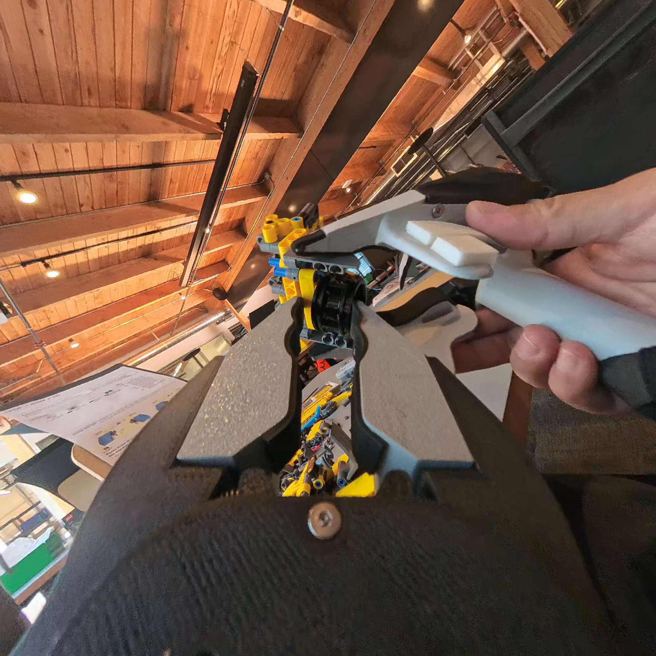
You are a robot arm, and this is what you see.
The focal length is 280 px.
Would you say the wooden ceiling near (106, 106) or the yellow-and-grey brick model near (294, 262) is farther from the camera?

The wooden ceiling sits farther back.

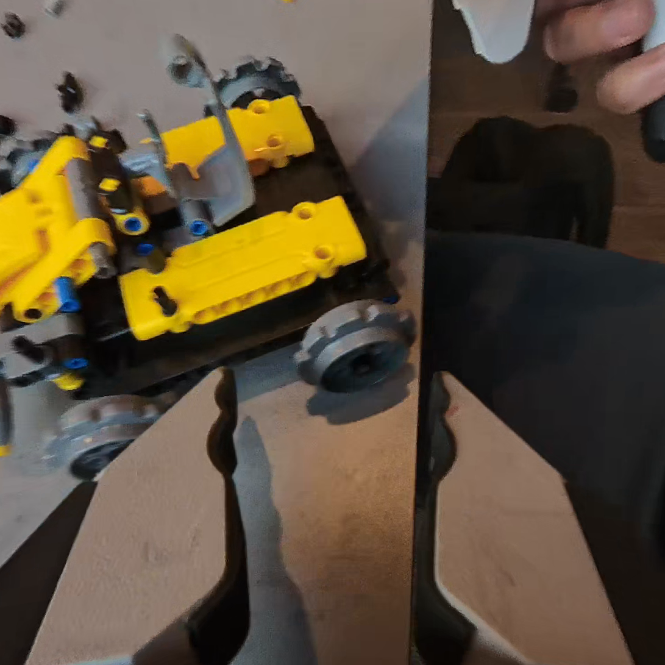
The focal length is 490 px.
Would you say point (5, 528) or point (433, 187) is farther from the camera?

Point (433, 187) sits farther back.

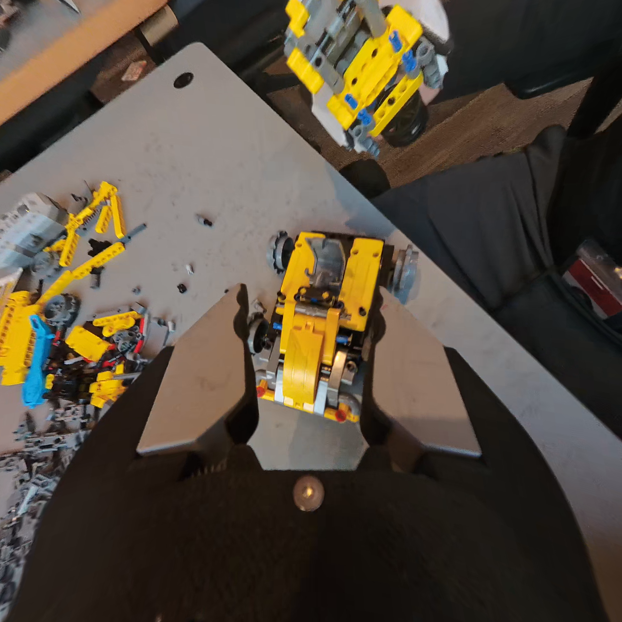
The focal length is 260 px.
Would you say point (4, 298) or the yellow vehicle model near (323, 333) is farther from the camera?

Point (4, 298) sits farther back.

